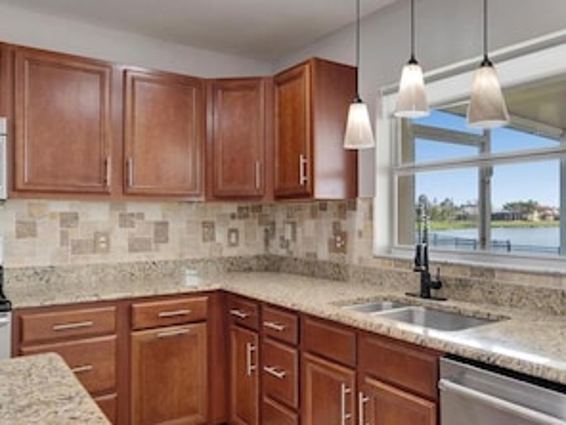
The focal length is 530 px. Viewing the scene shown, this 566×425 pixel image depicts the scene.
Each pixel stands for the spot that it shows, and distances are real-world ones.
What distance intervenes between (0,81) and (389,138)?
204 centimetres

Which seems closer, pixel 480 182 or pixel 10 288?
pixel 480 182

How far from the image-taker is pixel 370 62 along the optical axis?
311 cm

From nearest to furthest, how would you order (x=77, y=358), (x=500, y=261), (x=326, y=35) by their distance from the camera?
(x=500, y=261) → (x=77, y=358) → (x=326, y=35)

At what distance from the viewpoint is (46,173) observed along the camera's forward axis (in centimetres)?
315

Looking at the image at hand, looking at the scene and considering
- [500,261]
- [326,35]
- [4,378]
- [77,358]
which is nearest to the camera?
[4,378]

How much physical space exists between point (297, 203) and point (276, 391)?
1437 millimetres

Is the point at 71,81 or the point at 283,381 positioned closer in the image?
the point at 283,381

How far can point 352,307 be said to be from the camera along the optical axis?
253 cm

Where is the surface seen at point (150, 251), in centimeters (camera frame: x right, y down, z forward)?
(-84, 27, 373)

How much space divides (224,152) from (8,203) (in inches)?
48.4

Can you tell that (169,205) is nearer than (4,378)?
No

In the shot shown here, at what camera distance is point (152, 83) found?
11.3ft

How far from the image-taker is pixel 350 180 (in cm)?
317

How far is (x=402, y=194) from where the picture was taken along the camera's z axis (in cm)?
309

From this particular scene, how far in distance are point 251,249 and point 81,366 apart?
151 cm

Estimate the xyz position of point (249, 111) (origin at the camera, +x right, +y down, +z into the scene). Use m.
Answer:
(-0.18, -0.63, 3.51)

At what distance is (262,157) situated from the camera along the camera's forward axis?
135 inches

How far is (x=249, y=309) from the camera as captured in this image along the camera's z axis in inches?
118

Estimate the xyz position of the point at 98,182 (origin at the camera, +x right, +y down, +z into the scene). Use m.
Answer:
(-1.01, -0.16, 3.28)

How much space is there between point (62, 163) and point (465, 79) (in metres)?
2.21

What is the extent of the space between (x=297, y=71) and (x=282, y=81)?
0.62 ft

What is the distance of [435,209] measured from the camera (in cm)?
282
